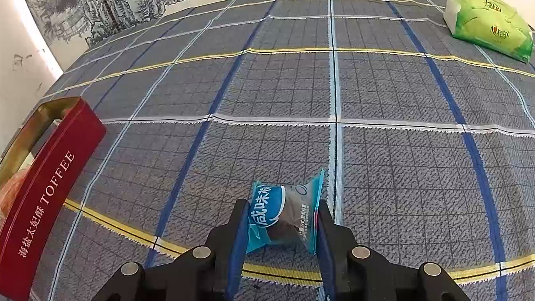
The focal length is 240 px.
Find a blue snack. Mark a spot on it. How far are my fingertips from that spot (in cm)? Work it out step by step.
Where the fingertips would meet: at (282, 209), depth ≈ 12.9 cm
Blue snack: at (283, 213), depth ≈ 10.3 cm
Forward = object depth − fingertip depth = 10.3 − 12.9 = -2.6 cm
Right of the fingertips ≈ 0.1 cm
Down from the fingertips ≈ -0.6 cm
Total distance = √(forward² + right² + down²) = √((-2.6)² + 0.1² + (-0.6)²) = 2.7 cm
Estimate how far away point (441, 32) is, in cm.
25.1
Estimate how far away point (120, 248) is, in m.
0.129
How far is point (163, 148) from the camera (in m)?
0.185
